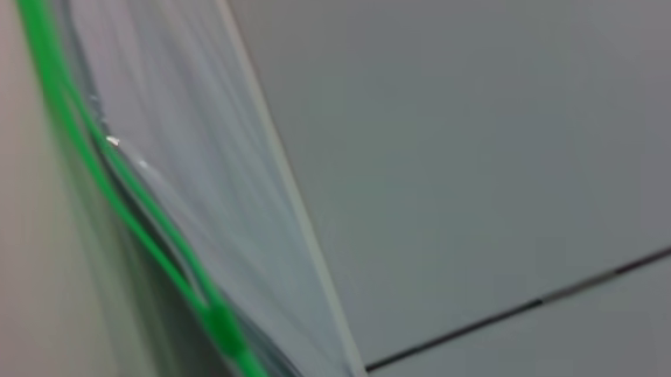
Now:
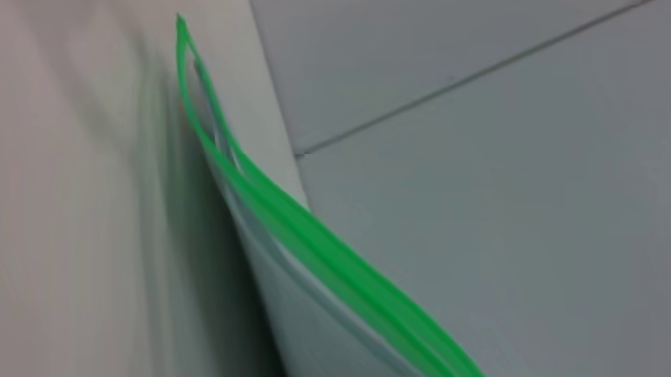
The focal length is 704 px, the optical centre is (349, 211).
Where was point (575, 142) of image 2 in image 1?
out of view
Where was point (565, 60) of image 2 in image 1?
out of view
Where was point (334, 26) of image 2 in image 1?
out of view
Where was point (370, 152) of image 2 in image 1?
out of view
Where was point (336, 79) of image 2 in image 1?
out of view
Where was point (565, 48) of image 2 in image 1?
out of view
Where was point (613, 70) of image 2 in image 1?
out of view
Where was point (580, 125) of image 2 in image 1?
out of view
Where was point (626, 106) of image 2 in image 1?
out of view
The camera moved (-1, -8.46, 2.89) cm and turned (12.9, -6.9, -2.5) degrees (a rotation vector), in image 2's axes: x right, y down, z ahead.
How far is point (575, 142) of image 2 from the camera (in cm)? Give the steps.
In image 1: out of view, so can't triangulate
Depth by eye ~ 55.4 cm
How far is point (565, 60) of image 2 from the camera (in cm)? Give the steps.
In image 1: out of view, so can't triangulate
Depth by eye ~ 57.3 cm
